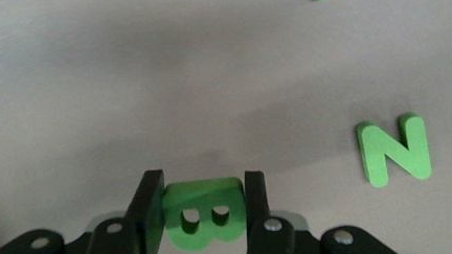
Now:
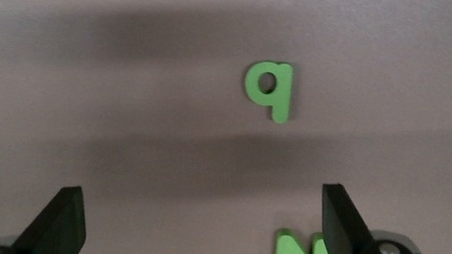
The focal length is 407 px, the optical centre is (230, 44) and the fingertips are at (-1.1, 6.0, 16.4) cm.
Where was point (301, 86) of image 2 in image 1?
out of view
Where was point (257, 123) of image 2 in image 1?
[299, 9]
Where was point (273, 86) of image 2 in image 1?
out of view
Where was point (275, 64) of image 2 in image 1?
out of view
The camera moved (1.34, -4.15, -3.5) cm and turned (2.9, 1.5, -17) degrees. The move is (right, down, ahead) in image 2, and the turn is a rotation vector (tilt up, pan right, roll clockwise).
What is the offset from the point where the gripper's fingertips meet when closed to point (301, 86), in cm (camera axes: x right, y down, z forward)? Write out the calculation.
Match in image 1: out of view, so can't triangulate
Depth ≈ 22.0 cm
Right of the camera = (x - centre x) × depth / focal length = (301 - 230) × 22.0 / 407 = 3.8 cm
Down from the camera = (y - centre y) × depth / focal length = (86 - 44) × 22.0 / 407 = 2.3 cm
Offset = (right, down, depth) - fingertips = (3.8, 2.3, 22.0) - (-1.1, 6.0, 16.4) = (4.9, -3.7, 5.6) cm
Between the fingers? no
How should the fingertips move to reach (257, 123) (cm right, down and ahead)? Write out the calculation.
Match in image 1: (299, 9)
Lens distortion: small
With the camera's turn undone = (299, 9) rotated by (-2.9, -1.5, 17) degrees = (292, 49)
Shift in y = 49 - 123 = -74 px
Pixels from centre = 49 - 44 = 5 px
Depth = (focal length × move down - pixels from centre × move ahead) / shift = (407 × (-4.15) - 5 × (-3.5)) / (-74) = (-1689.05 - (-17.5)) / (-74) = -1671.55 / (-74) = 22.6 cm
Right of the camera = (x - centre x) × depth / focal length = (257 - 230) × 22.6 / 407 = 1.5 cm
Down from the camera = (y - centre y) × depth / focal length = (123 - 44) × 22.6 / 407 = 4.4 cm
Offset = (right, down, depth) - fingertips = (1.5, 4.4, 22.6) - (-1.1, 6.0, 16.4) = (2.6, -1.6, 6.2) cm
Between the fingers? no
